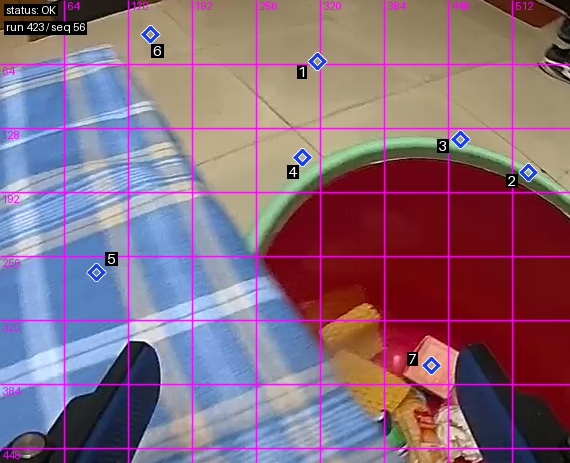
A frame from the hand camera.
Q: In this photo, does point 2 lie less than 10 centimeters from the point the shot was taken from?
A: No.
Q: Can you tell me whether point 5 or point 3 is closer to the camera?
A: Point 5.
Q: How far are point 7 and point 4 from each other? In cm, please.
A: About 75.6 centimeters.
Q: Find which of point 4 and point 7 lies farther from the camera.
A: Point 4.
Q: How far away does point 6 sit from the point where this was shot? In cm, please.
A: About 149.3 centimeters.
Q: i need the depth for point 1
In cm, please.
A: About 139.3 centimeters.
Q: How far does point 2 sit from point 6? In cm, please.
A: About 151.2 centimeters.
